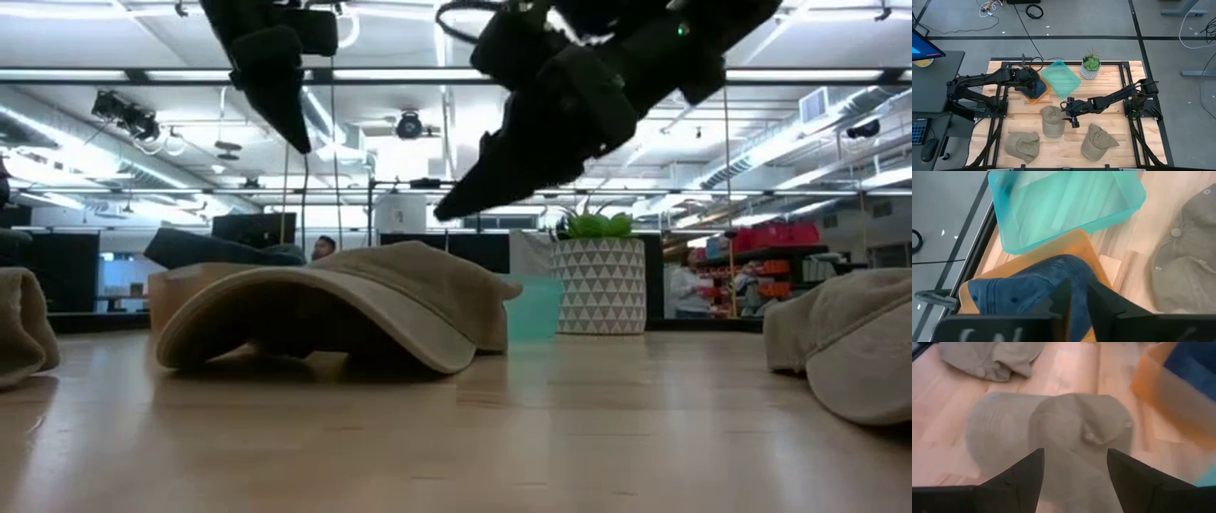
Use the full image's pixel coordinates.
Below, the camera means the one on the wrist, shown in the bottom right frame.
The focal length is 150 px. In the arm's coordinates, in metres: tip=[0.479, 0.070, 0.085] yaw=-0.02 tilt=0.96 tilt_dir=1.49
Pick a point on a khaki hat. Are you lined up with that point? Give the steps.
Khaki hat: pixel (1073, 423)
Where the gripper would land if it went straight down: (1066, 483)
Error right in the picture: about 0.007 m
Error up in the picture: about 0.066 m
Picture right, in the arm's axes = (cos(yaw), sin(yaw)) = (cos(-0.02), sin(-0.02)) = (1.000, -0.020)
Picture up, in the arm's axes = (-sin(yaw), cos(yaw)) = (0.020, 1.000)
Move = error right * picture right + error up * picture up = 0.007 * (1.000, -0.020) + 0.066 * (0.020, 1.000) = (0.008, 0.066) m
New position = tip + move = (0.479, 0.070) + (0.008, 0.066) = (0.487, 0.136) m
Length of the move = sqrt(0.008^2 + 0.066^2) = 0.066 m
Lined up (within 0.02 m)? 0.066 >= 0.02, so no
